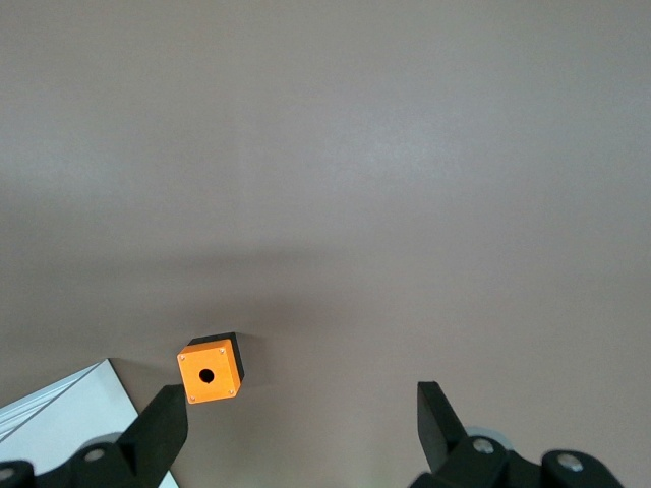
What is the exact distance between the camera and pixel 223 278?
0.607 m

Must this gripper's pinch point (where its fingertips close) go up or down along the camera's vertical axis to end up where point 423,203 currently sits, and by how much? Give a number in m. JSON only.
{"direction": "up", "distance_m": 0.122}

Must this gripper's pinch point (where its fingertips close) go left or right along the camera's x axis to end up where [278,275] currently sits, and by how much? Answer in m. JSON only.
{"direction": "left", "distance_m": 0.066}

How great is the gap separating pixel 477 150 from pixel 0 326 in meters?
0.788

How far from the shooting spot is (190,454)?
65.1 centimetres

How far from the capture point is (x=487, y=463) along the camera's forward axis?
0.319 feet

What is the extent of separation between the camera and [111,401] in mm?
593

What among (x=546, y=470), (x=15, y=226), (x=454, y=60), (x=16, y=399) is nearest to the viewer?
(x=546, y=470)

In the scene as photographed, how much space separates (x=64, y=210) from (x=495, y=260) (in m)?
0.661

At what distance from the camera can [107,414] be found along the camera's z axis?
57.6cm

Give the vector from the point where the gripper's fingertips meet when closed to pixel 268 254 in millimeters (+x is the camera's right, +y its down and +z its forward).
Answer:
(-81, -46, 437)

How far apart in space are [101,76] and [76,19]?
0.082 m

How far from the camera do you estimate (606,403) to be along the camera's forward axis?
0.631 meters

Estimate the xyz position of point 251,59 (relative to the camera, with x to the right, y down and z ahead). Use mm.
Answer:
(-109, -266, 560)

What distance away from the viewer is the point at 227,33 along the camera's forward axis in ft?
1.819

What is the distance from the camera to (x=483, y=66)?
558 mm

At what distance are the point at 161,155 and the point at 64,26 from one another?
220mm

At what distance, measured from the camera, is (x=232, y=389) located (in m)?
0.569

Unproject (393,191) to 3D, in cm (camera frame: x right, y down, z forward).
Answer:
(9.7, -8.0, 58.5)

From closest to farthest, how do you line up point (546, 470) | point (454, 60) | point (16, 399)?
point (546, 470) < point (454, 60) < point (16, 399)

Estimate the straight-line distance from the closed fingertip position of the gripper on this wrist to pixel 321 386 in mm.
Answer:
497

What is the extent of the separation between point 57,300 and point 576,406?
0.847m

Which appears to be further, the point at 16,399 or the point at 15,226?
the point at 16,399

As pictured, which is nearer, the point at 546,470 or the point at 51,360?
the point at 546,470

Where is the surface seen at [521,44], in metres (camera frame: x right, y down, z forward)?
(0.274, -0.286, 0.553)

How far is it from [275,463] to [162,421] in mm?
609

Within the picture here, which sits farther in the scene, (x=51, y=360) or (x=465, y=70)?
(x=51, y=360)
